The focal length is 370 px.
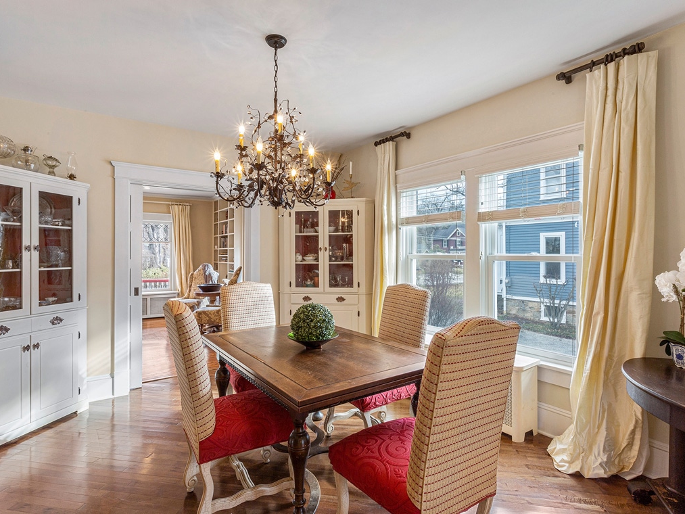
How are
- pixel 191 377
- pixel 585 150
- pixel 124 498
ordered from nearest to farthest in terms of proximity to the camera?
1. pixel 191 377
2. pixel 124 498
3. pixel 585 150

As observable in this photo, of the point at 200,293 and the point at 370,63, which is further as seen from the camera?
the point at 200,293

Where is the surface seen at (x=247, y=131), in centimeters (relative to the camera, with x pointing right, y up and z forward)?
(-102, 134, 393)

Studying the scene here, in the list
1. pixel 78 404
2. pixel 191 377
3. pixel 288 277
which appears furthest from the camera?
pixel 288 277

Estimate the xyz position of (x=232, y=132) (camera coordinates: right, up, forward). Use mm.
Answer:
(-1157, 1321, 3894)

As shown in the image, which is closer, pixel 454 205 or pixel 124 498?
pixel 124 498

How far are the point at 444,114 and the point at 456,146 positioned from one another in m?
0.34

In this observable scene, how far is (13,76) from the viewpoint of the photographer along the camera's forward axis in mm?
2677

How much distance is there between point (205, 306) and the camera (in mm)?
6033

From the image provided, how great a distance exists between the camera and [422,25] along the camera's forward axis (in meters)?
2.03

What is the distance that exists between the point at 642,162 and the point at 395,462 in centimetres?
213

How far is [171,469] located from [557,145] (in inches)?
131

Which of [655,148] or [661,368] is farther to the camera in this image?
[655,148]

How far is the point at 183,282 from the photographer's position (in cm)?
756

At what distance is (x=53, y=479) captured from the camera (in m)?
2.18

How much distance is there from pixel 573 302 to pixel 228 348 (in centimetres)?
237

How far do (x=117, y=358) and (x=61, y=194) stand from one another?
1.55m

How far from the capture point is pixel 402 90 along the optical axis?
2883 mm

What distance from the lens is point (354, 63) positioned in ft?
8.08

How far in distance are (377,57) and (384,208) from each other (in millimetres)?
1758

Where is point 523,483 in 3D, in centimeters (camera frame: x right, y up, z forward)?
(104, -130, 208)

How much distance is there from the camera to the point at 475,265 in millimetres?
3152

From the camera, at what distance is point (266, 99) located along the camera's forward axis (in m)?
3.08
